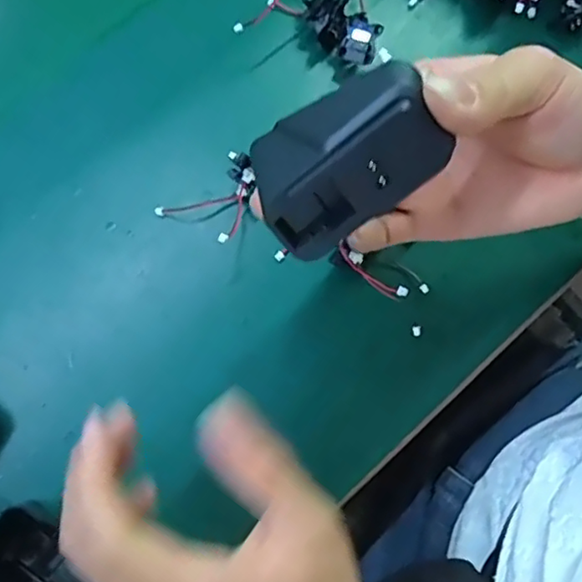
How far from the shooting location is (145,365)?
1.074 feet

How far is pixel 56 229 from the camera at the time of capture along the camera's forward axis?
0.348m

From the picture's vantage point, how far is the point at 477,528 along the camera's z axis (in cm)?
40.0

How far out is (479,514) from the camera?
40.4cm

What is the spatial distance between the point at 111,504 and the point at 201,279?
16.5cm

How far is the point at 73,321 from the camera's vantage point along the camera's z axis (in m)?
0.332

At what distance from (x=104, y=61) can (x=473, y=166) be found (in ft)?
0.895

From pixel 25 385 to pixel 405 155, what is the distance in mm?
242

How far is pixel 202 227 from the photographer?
34.3cm

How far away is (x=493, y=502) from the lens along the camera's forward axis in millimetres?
400

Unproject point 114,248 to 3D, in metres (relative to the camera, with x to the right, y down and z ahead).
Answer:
(-0.102, -0.024, 0.343)

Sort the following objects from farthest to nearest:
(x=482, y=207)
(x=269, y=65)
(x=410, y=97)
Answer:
1. (x=269, y=65)
2. (x=482, y=207)
3. (x=410, y=97)

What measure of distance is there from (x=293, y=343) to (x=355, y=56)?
0.175 metres

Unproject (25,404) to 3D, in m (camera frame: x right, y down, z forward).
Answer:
(-0.146, 0.063, 0.322)

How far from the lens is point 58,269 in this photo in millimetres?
341

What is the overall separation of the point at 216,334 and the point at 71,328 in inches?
3.21

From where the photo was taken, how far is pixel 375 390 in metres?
0.344

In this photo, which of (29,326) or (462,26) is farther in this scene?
(462,26)

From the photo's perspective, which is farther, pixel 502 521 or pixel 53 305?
pixel 502 521

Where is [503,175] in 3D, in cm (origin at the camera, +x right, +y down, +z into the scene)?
(9.2, -5.0, 26.3)

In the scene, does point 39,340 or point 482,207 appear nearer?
point 482,207

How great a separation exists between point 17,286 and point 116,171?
0.089m

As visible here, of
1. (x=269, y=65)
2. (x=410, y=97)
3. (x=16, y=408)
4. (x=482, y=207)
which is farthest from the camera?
(x=269, y=65)
